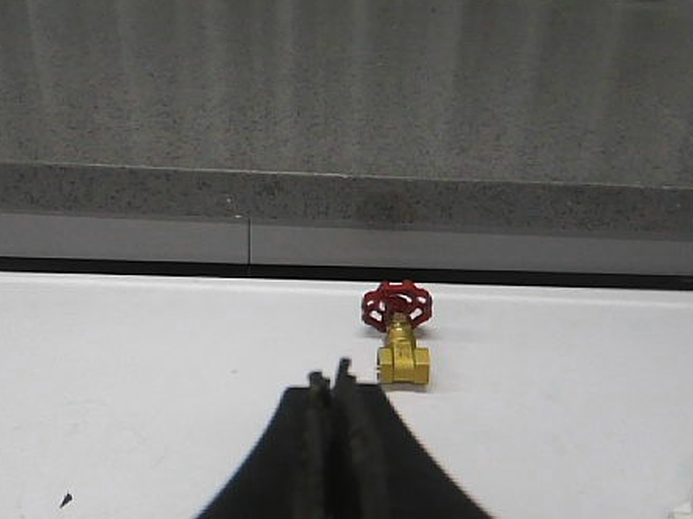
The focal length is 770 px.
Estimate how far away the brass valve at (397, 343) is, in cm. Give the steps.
Physical span ≈ 7.3 cm
Endpoints: (397, 283), (397, 382)
Span in pixels = 382 − 283 = 99 px
Depth = focal length × physical span ÷ span in pixels = 770 × 7.3 ÷ 99 = 56.8 cm
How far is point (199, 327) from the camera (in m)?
0.573
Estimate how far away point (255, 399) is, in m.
0.507
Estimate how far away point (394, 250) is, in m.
0.622
